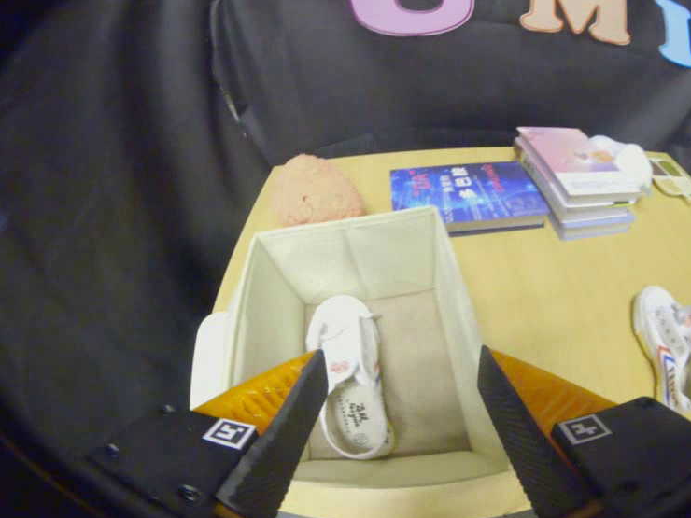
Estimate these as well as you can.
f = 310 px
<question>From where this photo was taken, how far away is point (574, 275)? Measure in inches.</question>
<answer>Depth: 14.8 in.</answer>
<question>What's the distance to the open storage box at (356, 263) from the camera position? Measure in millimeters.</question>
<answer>Around 357 mm.</answer>
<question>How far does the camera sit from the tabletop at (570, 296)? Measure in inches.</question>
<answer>I'd say 14.1 in.</answer>
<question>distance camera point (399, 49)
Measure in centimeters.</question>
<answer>The camera is 54.0 cm from point (399, 49).</answer>
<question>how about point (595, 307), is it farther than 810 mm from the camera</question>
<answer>nope</answer>
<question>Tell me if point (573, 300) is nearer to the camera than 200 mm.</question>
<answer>nope</answer>
